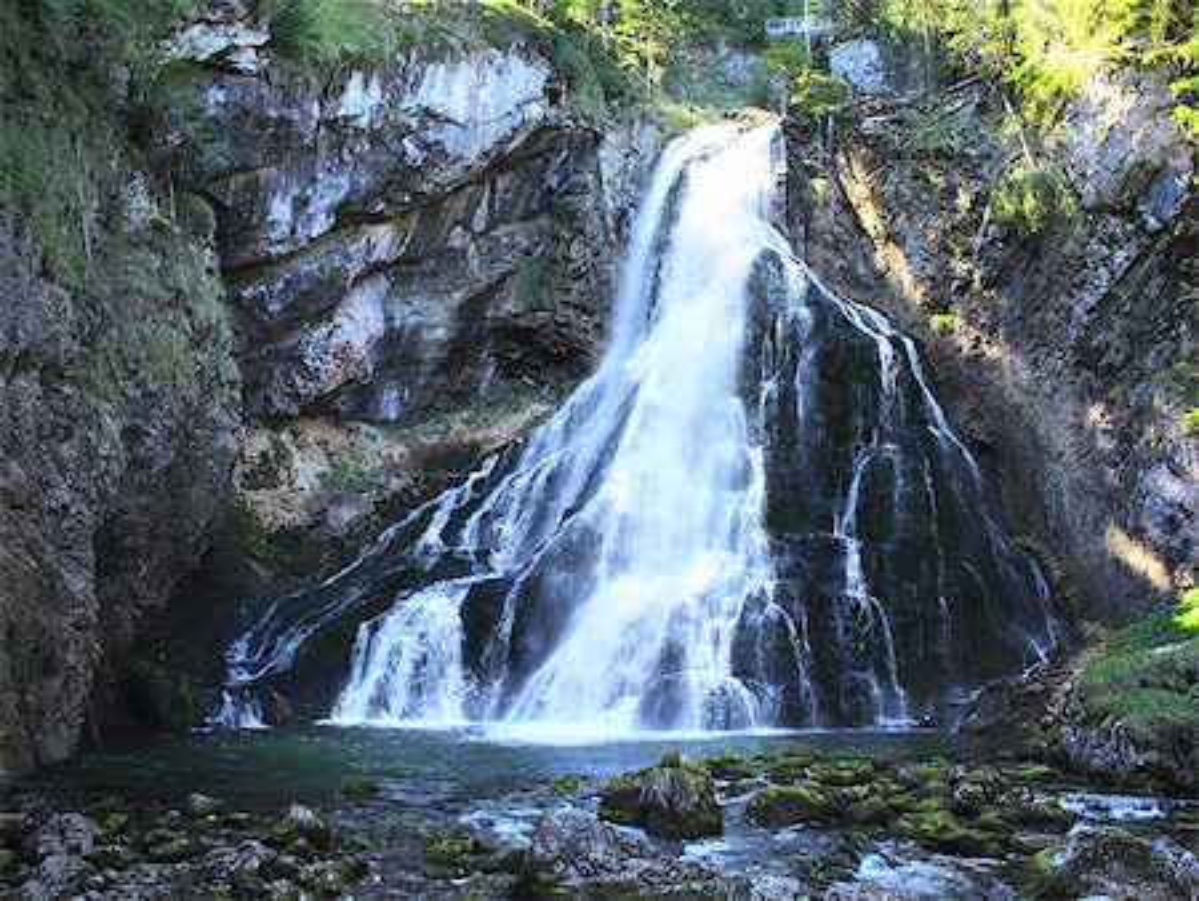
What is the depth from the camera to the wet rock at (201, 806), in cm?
1024.2
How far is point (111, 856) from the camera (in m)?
8.430
